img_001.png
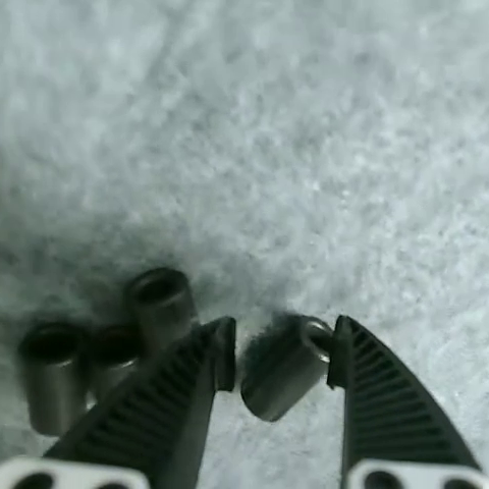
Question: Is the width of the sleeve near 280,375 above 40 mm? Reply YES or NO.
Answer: NO

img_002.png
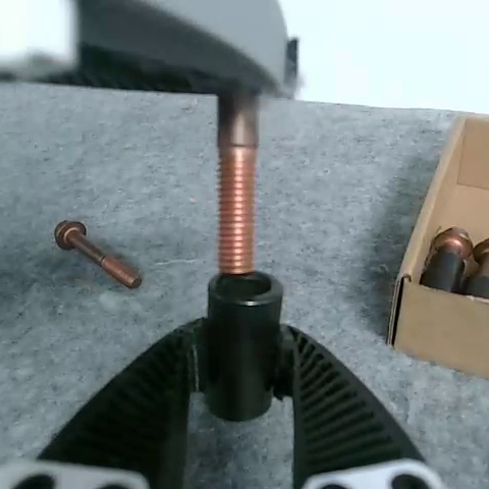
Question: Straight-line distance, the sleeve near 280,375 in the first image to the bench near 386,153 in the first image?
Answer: 78 mm

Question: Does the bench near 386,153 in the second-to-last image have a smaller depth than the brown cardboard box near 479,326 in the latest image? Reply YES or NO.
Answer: YES

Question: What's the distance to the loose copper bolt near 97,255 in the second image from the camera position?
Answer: 268 mm

